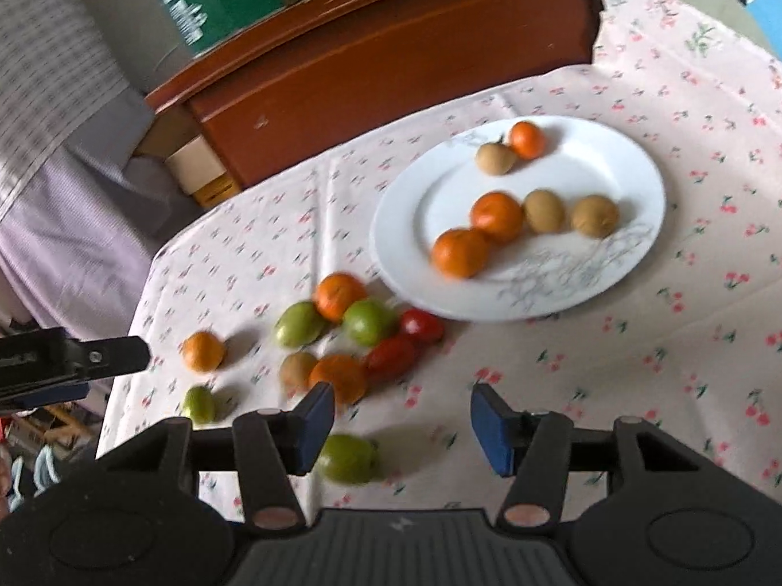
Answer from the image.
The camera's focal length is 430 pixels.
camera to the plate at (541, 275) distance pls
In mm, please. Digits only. 233
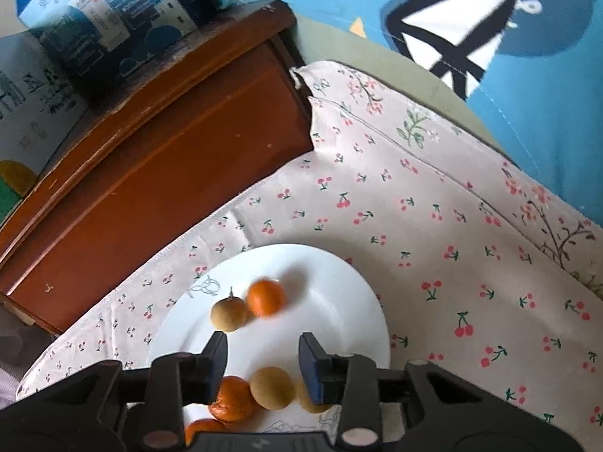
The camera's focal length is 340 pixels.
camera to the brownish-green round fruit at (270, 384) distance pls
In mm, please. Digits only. 200
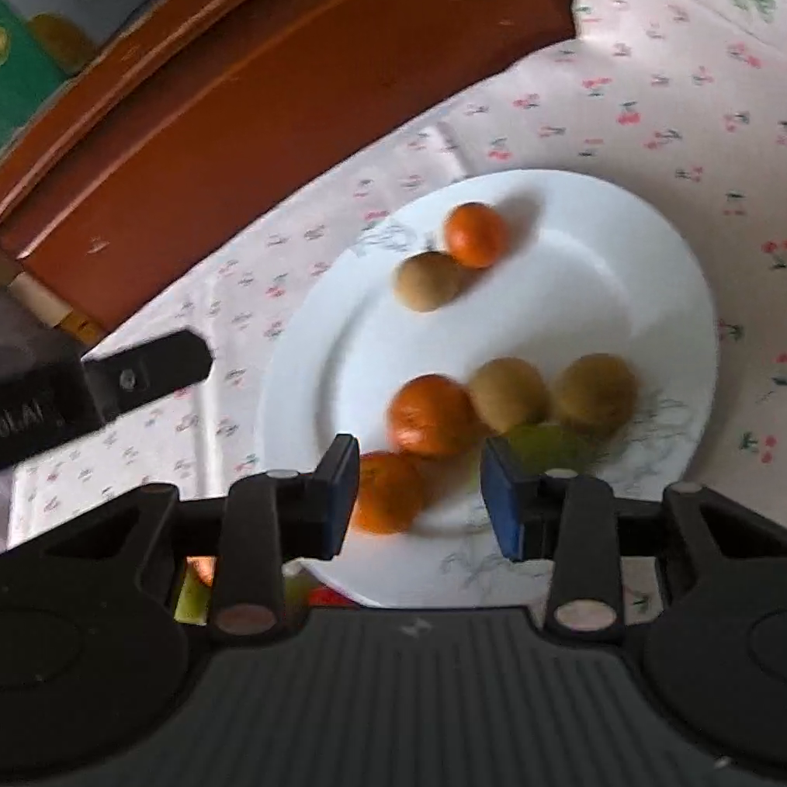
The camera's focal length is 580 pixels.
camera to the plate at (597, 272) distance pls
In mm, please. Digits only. 231
